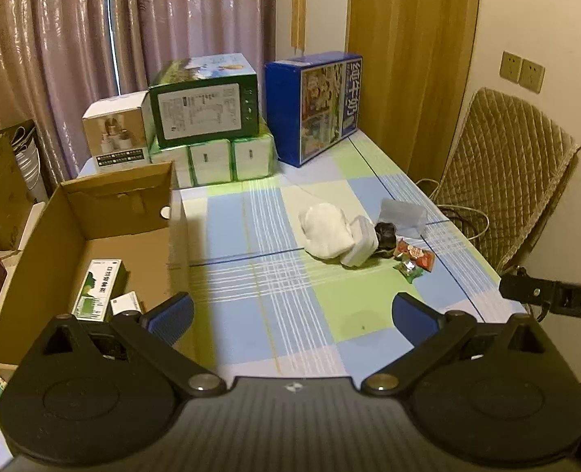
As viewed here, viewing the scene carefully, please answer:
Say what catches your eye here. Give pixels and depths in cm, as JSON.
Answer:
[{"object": "table", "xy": [302, 321], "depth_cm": 39.2}]

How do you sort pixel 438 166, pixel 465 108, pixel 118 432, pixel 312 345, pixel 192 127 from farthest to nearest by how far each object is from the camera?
pixel 438 166, pixel 465 108, pixel 192 127, pixel 312 345, pixel 118 432

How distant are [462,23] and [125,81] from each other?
149.9cm

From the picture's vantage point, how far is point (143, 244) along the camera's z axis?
1.593ft

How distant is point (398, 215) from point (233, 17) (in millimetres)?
1371

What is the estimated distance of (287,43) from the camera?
1.131 m

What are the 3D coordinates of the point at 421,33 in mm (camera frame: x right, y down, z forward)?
(399, -614, 712)

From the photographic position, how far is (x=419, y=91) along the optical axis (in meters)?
0.852

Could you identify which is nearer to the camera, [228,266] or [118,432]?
[118,432]

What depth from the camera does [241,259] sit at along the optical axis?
1.554ft

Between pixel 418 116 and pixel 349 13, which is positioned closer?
pixel 349 13

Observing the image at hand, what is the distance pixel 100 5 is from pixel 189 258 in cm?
142.9

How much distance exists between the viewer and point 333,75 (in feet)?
2.044

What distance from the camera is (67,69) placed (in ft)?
3.509

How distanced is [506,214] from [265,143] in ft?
2.474

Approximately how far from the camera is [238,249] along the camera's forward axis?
1.606 feet

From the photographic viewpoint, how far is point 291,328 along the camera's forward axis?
0.383 m

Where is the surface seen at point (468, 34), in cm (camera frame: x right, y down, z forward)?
(61.5, -68.4, 73.9)
